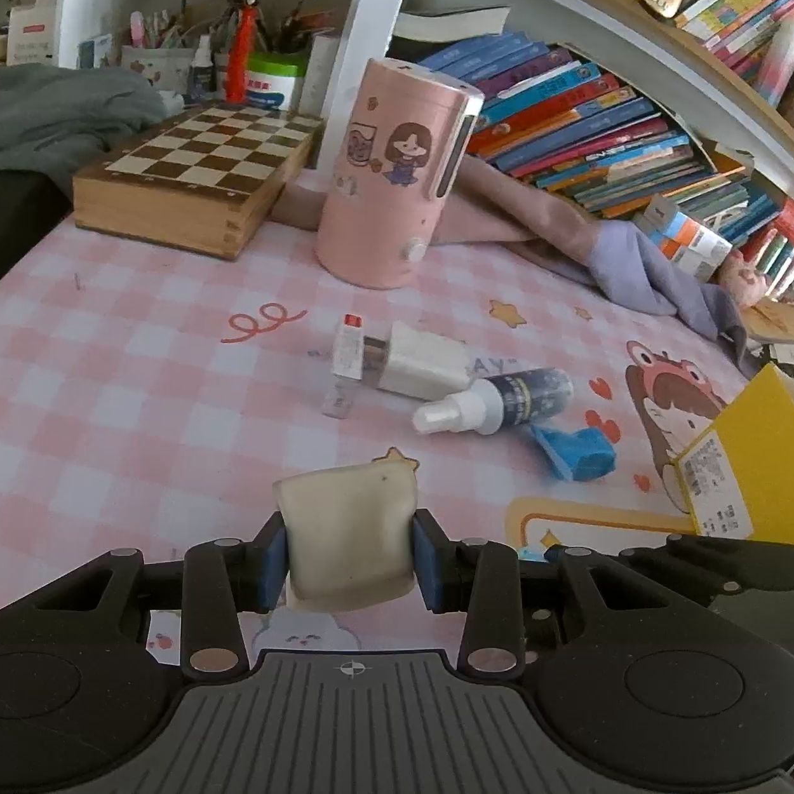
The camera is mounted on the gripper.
Estimate the width of the small bottle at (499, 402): is it below 0.66 inches?
a) Yes
b) No
b
The small box at (693, 248) stays where it is. Does the white foam block at (347, 519) need to move up or down in the image to get there?
a) down
b) up
b
On the image's horizontal axis, does the white foam block at (347, 519) fall left or right of the small bottle?
a) right
b) left
b
Which side of the image would the small box at (693, 248) move toward on its way to the white foam block at (347, 519), the left or the right?
a) right
b) left
b
